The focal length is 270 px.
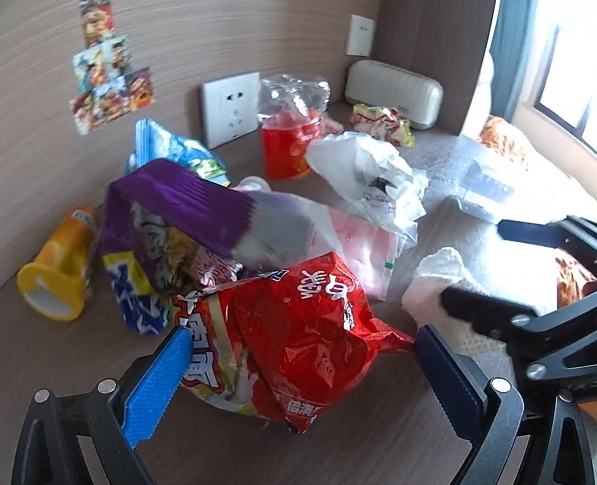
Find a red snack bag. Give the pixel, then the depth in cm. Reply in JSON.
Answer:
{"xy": [301, 336], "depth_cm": 10.0}

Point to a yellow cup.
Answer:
(59, 270)

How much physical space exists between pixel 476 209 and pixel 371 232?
169 mm

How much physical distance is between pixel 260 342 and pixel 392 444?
97 mm

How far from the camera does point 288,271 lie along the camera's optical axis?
117 millimetres

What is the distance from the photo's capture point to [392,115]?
0.30 m

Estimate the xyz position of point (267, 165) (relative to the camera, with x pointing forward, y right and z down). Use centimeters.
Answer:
(26.5, -3.1, -7.7)

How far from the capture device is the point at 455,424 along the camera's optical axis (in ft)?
0.21

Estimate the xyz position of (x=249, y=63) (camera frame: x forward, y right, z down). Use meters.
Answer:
(0.284, -0.061, -0.227)

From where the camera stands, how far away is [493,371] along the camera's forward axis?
138 millimetres

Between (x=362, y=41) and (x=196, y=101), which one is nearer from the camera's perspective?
(x=196, y=101)

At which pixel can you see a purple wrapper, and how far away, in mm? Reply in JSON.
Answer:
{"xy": [182, 213], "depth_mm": 93}

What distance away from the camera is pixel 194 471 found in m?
0.09

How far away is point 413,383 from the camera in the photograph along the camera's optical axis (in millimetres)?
136

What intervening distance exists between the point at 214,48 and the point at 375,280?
290 mm

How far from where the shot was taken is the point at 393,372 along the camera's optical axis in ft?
0.47

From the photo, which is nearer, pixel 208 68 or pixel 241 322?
pixel 241 322

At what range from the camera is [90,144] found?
0.621ft

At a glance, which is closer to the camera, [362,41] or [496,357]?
[496,357]

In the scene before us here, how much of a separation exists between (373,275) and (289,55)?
33.2 cm
